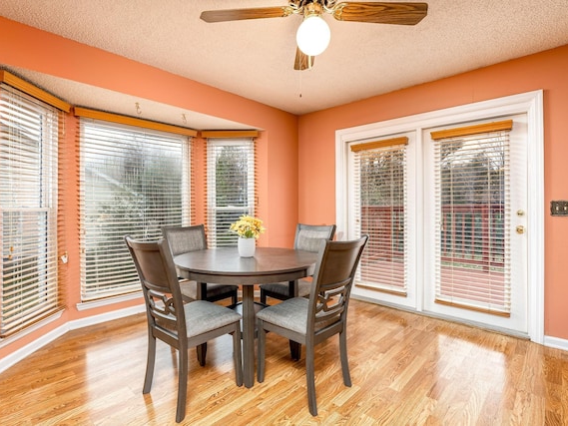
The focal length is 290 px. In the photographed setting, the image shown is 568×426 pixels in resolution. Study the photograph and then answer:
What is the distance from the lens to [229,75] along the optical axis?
9.57ft

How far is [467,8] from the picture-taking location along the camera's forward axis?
6.59ft

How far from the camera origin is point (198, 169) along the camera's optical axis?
146 inches

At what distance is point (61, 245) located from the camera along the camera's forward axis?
2651mm

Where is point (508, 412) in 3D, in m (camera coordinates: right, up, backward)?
(1.27, -1.14, -1.73)

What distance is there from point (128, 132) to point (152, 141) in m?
0.27

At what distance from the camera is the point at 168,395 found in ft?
5.87

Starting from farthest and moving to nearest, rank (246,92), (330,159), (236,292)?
(330,159) → (246,92) → (236,292)

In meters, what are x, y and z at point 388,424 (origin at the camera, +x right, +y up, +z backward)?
(0.56, -1.14, -1.61)

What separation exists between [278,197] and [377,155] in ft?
4.46

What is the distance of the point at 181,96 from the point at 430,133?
2.65m

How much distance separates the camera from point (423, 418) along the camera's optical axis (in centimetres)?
167

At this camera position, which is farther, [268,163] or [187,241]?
[268,163]

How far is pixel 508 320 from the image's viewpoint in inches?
111

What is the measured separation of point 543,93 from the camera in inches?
102

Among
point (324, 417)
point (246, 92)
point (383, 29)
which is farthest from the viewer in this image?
point (246, 92)

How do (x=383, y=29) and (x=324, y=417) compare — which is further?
(x=383, y=29)

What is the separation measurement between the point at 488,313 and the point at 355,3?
294cm

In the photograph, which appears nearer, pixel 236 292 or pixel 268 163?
pixel 236 292

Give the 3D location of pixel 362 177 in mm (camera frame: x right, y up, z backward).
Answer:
(989, 458, -3761)

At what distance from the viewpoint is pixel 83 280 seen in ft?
9.18

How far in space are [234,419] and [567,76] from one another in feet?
11.6

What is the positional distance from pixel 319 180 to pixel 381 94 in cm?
128
